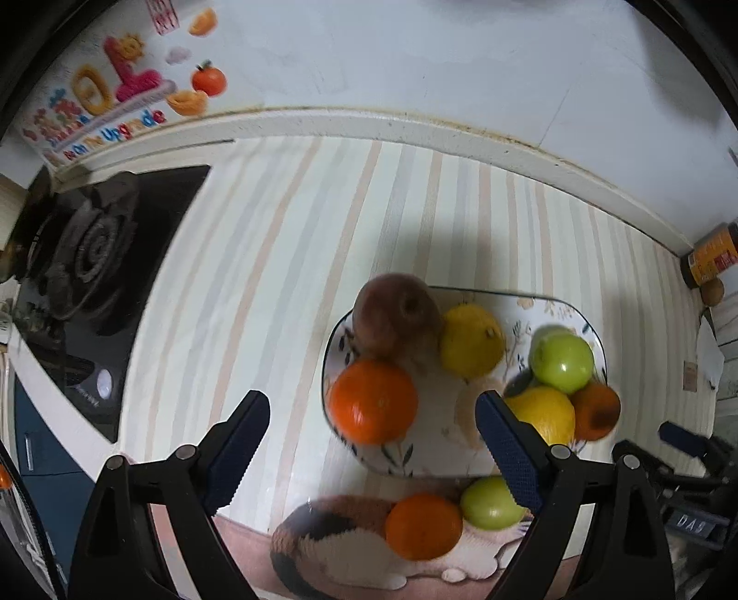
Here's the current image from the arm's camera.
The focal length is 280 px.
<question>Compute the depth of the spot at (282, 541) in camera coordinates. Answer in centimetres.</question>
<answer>approximately 19.7 cm</answer>
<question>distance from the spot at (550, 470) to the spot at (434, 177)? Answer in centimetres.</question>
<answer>approximately 32.3 cm</answer>
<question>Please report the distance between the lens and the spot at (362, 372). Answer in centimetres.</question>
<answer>approximately 19.0 cm</answer>
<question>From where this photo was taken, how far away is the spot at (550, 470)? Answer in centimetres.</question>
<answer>approximately 6.1 cm</answer>
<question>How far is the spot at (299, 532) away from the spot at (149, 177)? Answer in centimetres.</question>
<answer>approximately 54.4 cm</answer>
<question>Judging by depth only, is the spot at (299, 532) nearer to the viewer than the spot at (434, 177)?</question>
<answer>yep</answer>
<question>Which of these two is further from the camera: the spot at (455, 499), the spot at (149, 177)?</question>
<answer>the spot at (149, 177)</answer>
